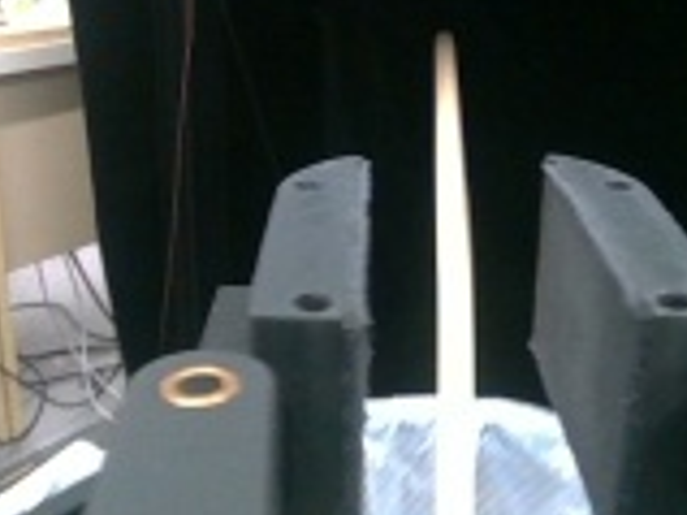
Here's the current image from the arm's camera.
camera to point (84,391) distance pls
about 1880 millimetres
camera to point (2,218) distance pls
about 1588 millimetres
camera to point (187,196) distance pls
about 1444 millimetres
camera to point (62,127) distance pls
about 1623 millimetres
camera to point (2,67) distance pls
about 1496 millimetres
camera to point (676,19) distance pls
about 1019 millimetres
